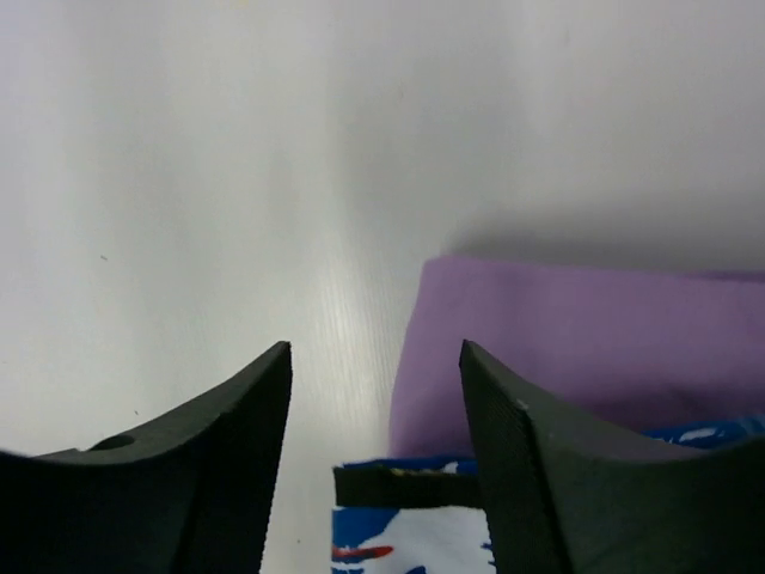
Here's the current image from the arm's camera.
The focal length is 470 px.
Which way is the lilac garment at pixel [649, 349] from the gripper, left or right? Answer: Right
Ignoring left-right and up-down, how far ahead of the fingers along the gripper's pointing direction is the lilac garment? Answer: Around 0.036 m
